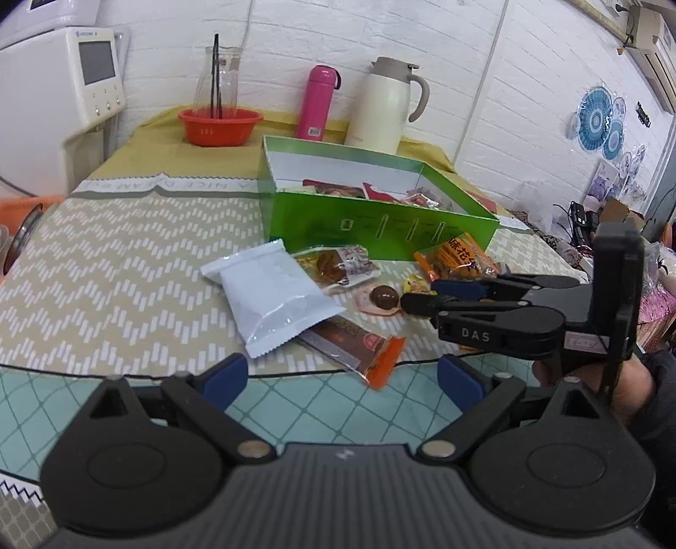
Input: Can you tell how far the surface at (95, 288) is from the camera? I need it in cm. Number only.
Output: 20.3
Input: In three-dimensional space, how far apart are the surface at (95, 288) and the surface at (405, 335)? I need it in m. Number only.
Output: 0.271
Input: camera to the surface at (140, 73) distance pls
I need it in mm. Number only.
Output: 494
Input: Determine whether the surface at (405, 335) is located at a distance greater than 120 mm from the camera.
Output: Yes.
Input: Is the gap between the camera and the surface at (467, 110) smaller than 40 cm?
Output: No.
